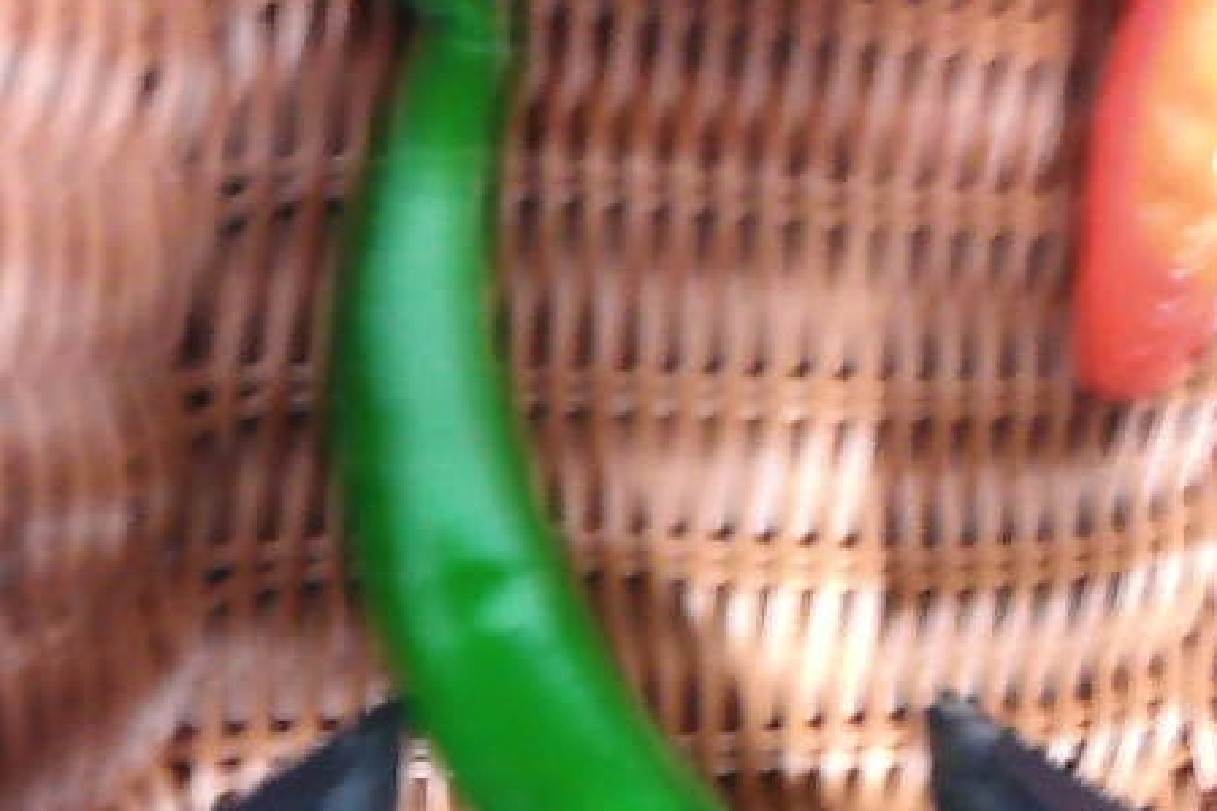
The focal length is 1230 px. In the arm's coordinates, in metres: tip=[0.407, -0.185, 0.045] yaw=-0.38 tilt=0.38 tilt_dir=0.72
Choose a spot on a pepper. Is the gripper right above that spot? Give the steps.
Pepper: at (491, 652)
Where the gripper would land: (667, 736)
Error right in the image ≈ -0.018 m
Error up in the image ≈ 0.010 m
Image right, in the arm's axes = (cos(yaw), sin(yaw)) = (cos(-0.38), sin(-0.38)) = (0.929, -0.371)
Image up, in the arm's axes = (-sin(yaw), cos(yaw)) = (0.371, 0.929)
Move = error right × image right + error up × image up = -0.018 × (0.929, -0.371) + 0.010 × (0.371, 0.929) = (-0.013, 0.016) m
Target = tip + move = (0.407, -0.185) + (-0.013, 0.016) = (0.394, -0.169) m
Length of the move = √((-0.013)² + 0.016²) = 0.021 m
Lined up (within 0.02 m)? 0.021 ≥ 0.02, so no
